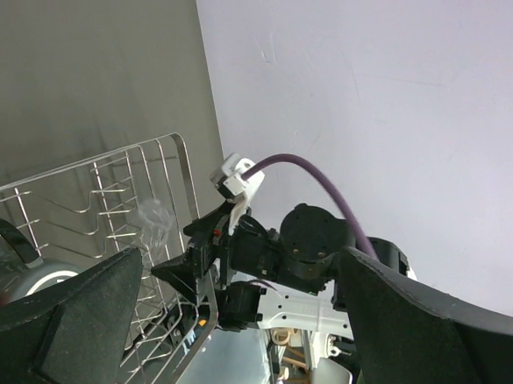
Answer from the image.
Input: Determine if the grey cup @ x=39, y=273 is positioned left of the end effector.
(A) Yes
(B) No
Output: A
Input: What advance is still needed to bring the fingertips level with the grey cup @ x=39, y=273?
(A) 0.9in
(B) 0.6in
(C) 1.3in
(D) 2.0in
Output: D
